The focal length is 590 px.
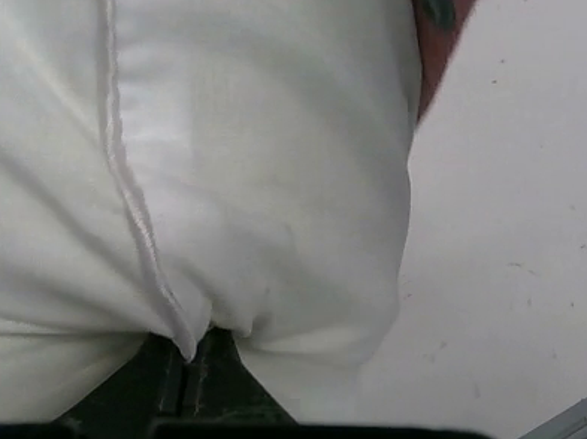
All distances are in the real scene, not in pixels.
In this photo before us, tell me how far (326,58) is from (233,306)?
0.215ft

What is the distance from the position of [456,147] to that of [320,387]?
1.310 ft

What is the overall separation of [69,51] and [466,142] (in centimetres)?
44.3

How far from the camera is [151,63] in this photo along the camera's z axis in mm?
132

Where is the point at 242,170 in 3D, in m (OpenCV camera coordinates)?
(-0.012, -0.011, 0.136)

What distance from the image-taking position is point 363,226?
0.16 meters

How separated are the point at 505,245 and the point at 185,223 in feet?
1.50

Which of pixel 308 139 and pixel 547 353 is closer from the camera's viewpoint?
pixel 308 139

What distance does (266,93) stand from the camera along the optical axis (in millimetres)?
141

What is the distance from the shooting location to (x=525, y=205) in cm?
54.9

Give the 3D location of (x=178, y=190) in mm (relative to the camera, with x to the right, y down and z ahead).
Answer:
(-25, -6, 128)

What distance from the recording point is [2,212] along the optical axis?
0.12m

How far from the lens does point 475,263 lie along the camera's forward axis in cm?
51.8

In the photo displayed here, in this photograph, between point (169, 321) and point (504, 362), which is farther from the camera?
point (504, 362)

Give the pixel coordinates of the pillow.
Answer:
(111, 123)

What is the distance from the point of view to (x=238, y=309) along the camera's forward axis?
5.16 inches

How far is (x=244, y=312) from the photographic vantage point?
13.3 cm
